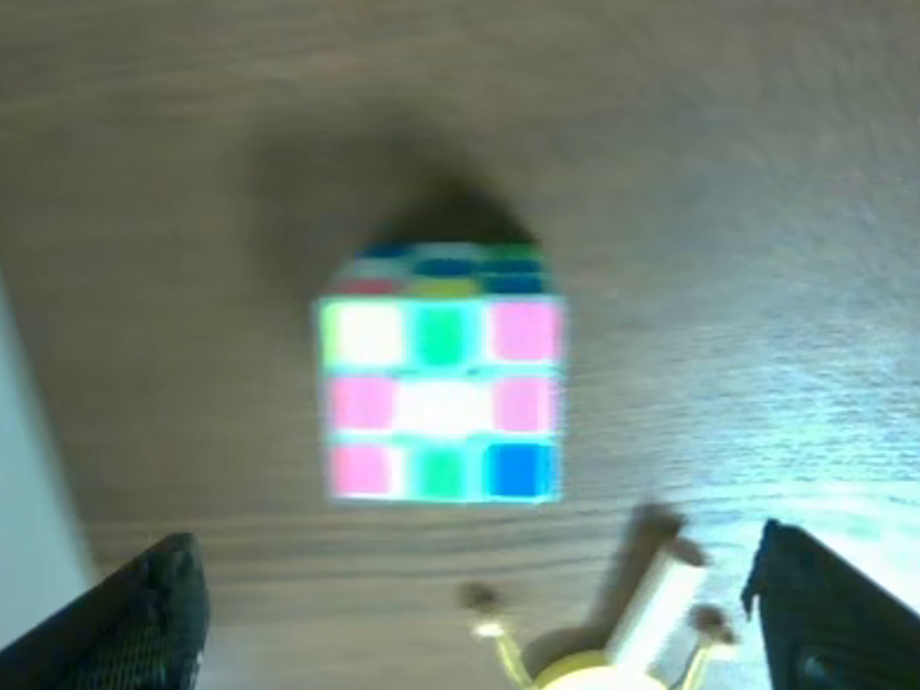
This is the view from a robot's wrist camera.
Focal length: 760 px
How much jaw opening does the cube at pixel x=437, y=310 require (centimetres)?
About 5.8cm across.
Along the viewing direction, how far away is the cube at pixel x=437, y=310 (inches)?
About 7.1in.
